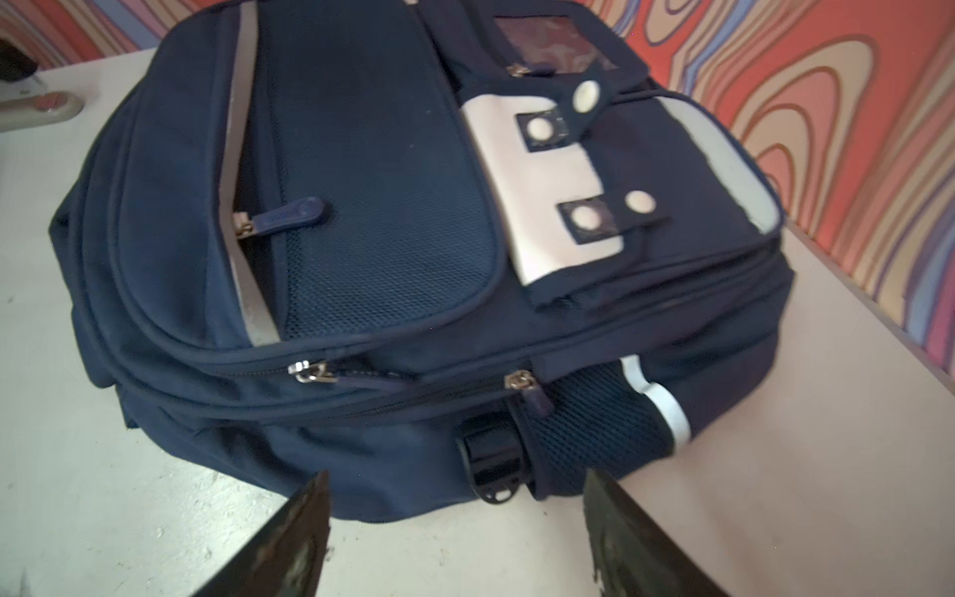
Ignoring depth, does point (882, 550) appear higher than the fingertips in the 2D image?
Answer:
No
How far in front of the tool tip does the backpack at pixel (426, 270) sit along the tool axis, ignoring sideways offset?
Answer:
Approximately 77 mm
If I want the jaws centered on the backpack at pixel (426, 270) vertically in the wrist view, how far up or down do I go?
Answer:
Up by 31 mm
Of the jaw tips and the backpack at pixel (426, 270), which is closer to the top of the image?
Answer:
The backpack at pixel (426, 270)
